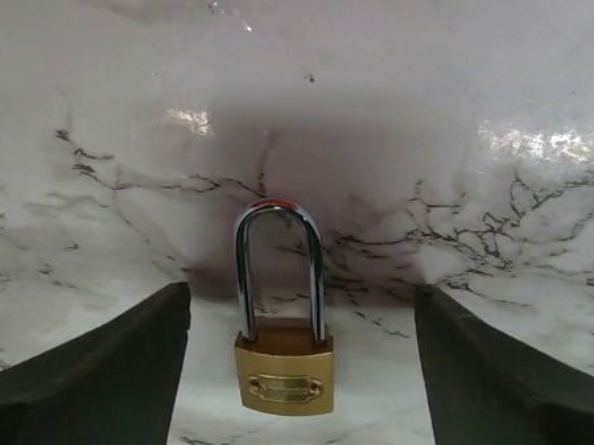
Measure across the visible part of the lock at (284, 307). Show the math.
Physical size ≈ 2.4 cm
Opposite edges: (240, 307), (322, 307)
Size in the image = 322 − 240 = 82 px
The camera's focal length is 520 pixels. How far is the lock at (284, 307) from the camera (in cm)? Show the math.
Distance = focal length × physical size ÷ size in the image = 520 × 2.4 ÷ 82 = 15.2 cm
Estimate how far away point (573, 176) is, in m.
0.13
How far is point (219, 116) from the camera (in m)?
0.13
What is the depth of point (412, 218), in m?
0.14
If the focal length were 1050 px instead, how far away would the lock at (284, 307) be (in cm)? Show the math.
Distance = focal length × physical size ÷ size in the image = 1050 × 2.4 ÷ 82 = 30.7 cm
